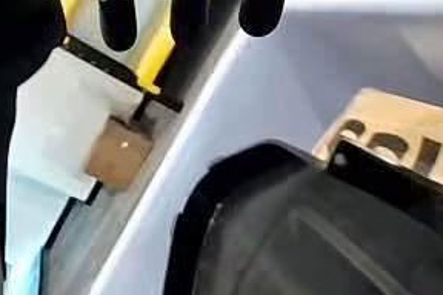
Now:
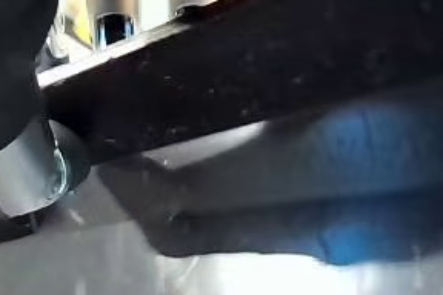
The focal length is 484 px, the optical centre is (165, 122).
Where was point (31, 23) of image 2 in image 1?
on the gripper
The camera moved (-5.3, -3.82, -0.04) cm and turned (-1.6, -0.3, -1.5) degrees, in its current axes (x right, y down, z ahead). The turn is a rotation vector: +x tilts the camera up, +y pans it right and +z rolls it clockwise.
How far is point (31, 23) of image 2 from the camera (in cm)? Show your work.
In image 1: it moves with the camera, so can't triangulate
Depth: about 7.2 cm
